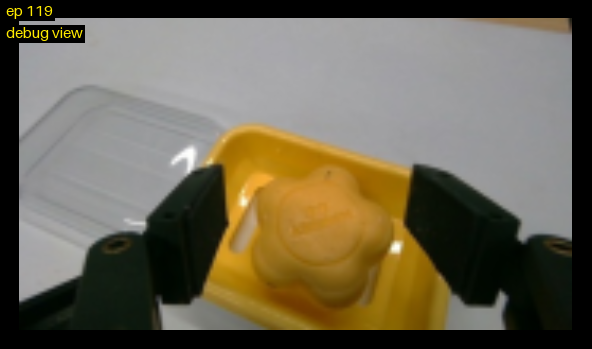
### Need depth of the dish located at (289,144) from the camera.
6.4 inches

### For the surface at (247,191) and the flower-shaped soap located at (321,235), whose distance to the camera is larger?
the surface at (247,191)

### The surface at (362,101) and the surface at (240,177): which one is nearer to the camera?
the surface at (240,177)

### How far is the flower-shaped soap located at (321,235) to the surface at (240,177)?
2.8 inches

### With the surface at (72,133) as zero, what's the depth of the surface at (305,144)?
-2.3 inches

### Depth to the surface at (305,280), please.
4.7 inches

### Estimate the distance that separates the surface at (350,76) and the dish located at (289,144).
4.2 inches

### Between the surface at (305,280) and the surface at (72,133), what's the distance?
8.3 inches

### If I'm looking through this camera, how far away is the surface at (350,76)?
9.3 inches

